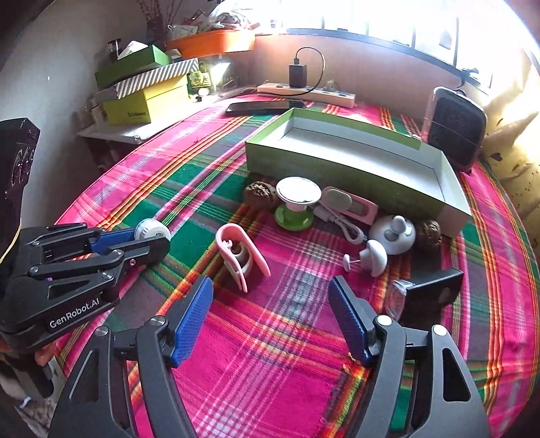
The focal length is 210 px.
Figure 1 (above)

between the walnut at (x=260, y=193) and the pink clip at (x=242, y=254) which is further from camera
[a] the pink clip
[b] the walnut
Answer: b
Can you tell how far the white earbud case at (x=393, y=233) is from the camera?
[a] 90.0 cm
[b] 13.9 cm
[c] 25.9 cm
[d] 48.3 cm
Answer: b
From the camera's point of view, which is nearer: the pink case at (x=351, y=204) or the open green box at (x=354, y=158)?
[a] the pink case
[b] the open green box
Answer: a
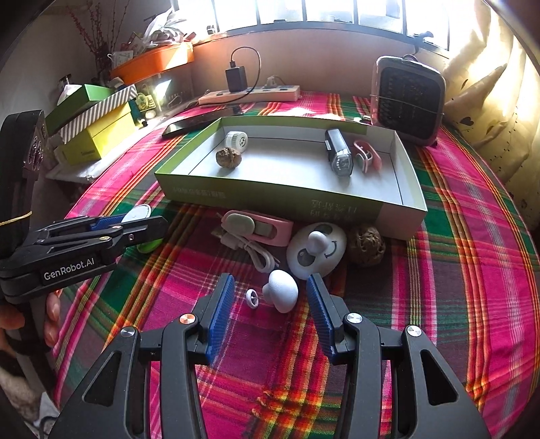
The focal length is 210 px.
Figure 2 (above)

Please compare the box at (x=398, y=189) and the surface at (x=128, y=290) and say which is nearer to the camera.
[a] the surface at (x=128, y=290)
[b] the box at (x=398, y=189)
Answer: a
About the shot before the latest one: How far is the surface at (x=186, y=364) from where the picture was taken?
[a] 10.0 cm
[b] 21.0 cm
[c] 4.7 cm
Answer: a
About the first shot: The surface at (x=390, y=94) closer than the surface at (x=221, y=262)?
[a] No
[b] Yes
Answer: a
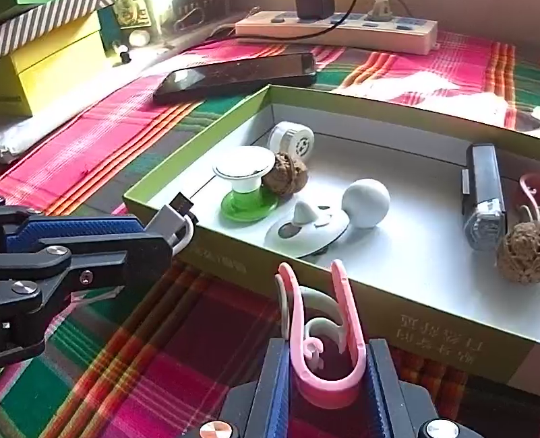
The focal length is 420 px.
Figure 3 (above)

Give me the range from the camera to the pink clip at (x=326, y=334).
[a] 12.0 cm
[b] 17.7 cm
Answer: a
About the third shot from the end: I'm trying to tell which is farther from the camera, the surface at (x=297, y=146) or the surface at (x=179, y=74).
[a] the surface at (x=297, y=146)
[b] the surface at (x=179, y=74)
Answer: b
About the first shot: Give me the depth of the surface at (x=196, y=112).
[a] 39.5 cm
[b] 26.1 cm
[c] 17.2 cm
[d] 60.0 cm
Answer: a
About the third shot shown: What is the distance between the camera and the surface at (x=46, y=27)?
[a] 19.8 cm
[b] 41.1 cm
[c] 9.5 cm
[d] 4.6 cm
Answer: b
